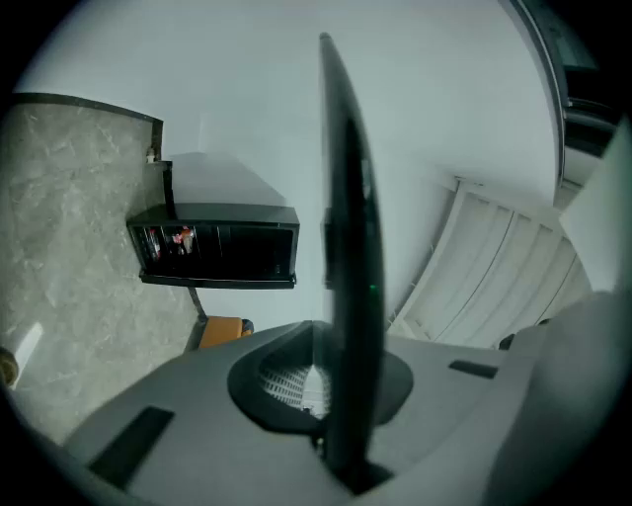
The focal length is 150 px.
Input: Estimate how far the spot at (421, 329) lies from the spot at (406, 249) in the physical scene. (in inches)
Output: ~47.6 inches
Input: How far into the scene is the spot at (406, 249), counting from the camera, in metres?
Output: About 1.452 metres from the camera.
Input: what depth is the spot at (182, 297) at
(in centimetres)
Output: Roughly 113.6 centimetres.
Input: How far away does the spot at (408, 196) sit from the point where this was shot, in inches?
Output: 45.6 inches, roughly.
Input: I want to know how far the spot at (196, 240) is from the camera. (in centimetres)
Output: That's 85.2 centimetres.
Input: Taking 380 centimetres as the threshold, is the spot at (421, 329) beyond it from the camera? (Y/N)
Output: N.
